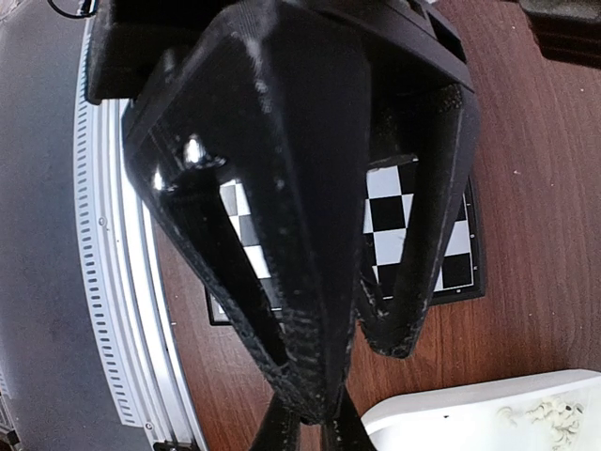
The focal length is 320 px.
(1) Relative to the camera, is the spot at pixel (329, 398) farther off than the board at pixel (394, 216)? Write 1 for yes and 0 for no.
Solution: 0
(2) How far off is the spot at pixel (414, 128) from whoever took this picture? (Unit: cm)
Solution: Maybe 7.8 cm.
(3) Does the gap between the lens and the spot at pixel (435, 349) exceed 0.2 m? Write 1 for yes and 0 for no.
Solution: 1
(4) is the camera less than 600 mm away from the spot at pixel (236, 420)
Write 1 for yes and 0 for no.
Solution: 1
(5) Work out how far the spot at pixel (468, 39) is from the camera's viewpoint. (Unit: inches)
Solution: Maybe 12.0 in.
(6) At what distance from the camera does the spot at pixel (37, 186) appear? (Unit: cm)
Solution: 36.4 cm, roughly.
